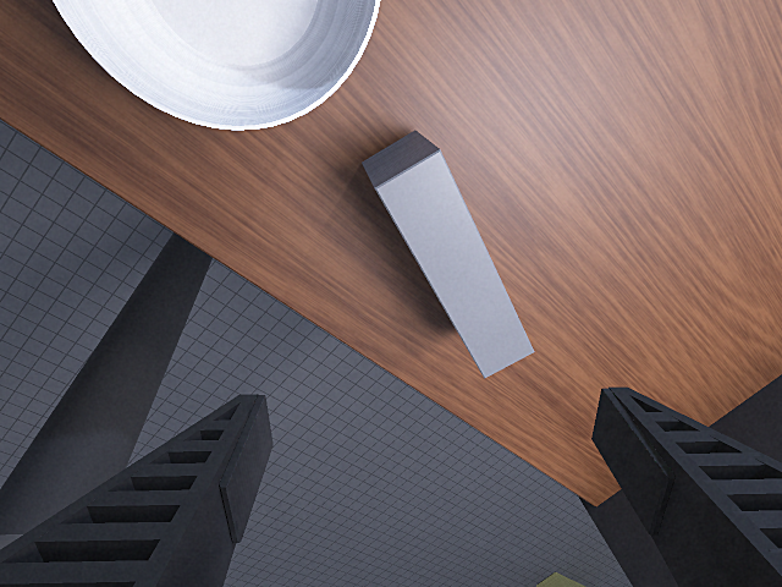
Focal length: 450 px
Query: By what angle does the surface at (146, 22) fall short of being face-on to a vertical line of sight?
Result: 42 deg
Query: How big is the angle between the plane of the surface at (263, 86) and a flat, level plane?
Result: 46 deg
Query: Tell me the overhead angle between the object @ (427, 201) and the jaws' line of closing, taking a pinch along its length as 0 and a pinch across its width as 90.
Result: 63 deg
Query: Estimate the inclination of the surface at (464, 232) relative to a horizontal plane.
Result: 0 deg
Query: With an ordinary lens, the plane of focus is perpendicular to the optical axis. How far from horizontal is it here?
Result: 31 deg
